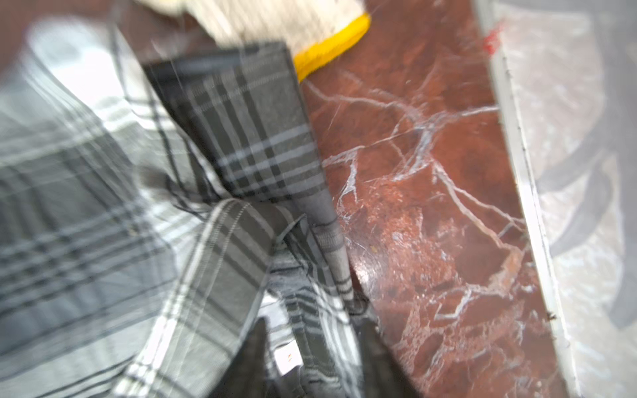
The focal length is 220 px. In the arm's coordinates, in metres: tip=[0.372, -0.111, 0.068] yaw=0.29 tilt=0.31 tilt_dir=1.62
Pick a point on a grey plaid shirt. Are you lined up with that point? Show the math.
Grey plaid shirt: pixel (103, 206)
Where the gripper would land: (309, 281)
Error right in the picture ≈ -0.115 m
Error up in the picture ≈ 0.042 m
Picture right, in the arm's axes = (cos(yaw), sin(yaw)) = (cos(0.29), sin(0.29)) = (0.958, 0.286)
Picture up, in the arm's axes = (-sin(yaw), cos(yaw)) = (-0.286, 0.958)
Move = error right · picture right + error up · picture up = -0.115 · (0.958, 0.286) + 0.042 · (-0.286, 0.958) = (-0.122, 0.007) m
New position = tip + move = (0.372, -0.111) + (-0.122, 0.007) = (0.250, -0.104) m
Distance to move = √((-0.122)² + 0.007²) = 0.122 m
Lined up (within 0.02 m)? 0.122 ≥ 0.02, so no
